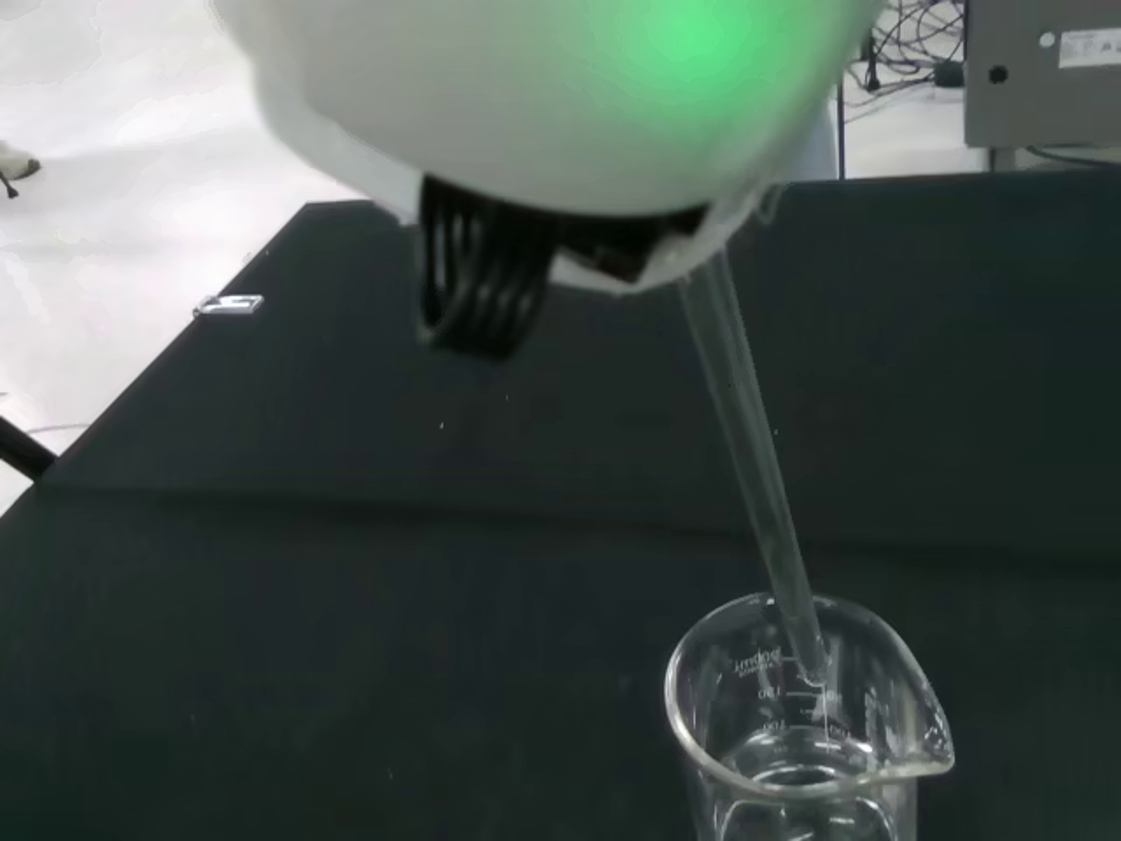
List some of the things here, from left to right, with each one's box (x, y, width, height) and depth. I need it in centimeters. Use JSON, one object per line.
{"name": "small metal clip", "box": [193, 294, 70, 23], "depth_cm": 72.3}
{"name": "clear glass beaker", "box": [664, 594, 291, 247], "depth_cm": 33.9}
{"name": "gray metal box", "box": [965, 0, 156, 147], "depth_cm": 200.9}

